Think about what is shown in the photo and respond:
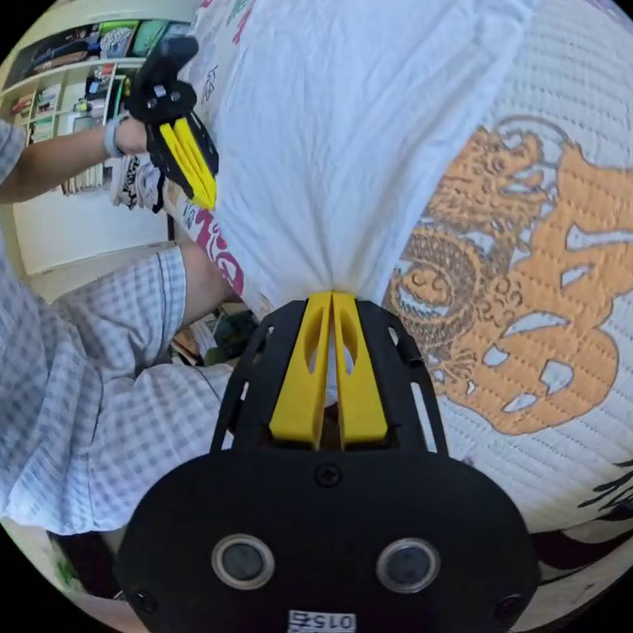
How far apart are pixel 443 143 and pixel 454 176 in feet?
0.067

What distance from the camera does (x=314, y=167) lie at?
15.5cm

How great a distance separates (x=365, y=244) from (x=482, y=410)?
0.460ft

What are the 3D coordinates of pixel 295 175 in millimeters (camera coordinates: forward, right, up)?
(172, -20, 119)

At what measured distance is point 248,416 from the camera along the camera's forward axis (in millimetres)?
67

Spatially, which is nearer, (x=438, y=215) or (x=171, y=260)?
(x=438, y=215)

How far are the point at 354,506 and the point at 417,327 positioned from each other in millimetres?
124

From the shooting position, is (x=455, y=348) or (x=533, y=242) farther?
(x=455, y=348)

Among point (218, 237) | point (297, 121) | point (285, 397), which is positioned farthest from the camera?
point (218, 237)

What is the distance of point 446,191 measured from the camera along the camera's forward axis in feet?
0.335

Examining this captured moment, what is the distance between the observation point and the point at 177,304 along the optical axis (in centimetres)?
40.1

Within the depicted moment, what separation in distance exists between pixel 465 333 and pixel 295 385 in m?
0.107

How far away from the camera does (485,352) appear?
0.370ft

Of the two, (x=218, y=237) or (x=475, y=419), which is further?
(x=218, y=237)

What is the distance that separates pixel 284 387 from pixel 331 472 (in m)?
0.033

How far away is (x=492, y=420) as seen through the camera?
0.117 m

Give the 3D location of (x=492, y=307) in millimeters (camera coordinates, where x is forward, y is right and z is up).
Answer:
(104, 97, 4)

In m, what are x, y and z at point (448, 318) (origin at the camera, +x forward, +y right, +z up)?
(0.125, 0.081, -0.002)

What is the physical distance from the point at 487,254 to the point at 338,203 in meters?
0.106

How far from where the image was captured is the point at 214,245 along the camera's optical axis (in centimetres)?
34.4

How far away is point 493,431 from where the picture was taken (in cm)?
11.7

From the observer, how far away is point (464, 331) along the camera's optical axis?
120 mm

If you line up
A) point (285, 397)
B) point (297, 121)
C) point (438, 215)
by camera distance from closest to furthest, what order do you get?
point (285, 397)
point (438, 215)
point (297, 121)
